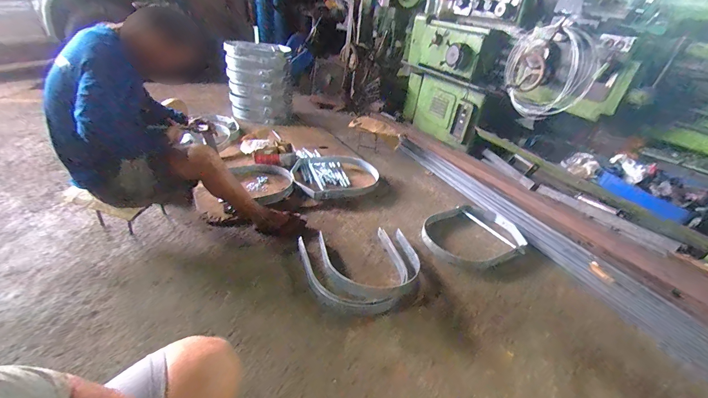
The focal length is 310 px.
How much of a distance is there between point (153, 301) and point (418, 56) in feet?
8.36

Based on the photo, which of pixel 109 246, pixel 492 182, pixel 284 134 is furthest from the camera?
pixel 284 134

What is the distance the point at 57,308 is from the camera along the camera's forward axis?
3.439ft

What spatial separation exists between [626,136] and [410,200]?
140.1cm

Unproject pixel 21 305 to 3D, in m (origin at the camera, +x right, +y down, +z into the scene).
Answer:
(-1.112, 0.356, 1.049)

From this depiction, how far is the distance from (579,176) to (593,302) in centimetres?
72.3

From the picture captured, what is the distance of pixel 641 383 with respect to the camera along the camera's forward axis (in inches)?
40.81

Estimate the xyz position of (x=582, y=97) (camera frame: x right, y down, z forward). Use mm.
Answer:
(1116, -496, 1528)

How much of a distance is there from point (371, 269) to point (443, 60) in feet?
5.71

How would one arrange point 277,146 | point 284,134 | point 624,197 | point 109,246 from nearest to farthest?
1. point 109,246
2. point 624,197
3. point 277,146
4. point 284,134

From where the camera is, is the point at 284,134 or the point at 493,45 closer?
the point at 493,45

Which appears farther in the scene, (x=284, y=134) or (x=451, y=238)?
(x=284, y=134)

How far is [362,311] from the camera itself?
1.10m

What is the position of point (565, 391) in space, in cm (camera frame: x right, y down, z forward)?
(66.6, 60.4, 98.6)

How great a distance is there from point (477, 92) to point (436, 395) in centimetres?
194.1

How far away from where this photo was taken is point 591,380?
1.02 m

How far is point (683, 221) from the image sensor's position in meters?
1.41

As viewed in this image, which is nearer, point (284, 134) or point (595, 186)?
point (595, 186)

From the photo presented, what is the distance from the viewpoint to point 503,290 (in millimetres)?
1318

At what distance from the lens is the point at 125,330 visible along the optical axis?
0.97 metres

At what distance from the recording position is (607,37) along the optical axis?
1449 mm

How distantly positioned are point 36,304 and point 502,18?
281.6cm

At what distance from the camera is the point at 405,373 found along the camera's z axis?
957mm
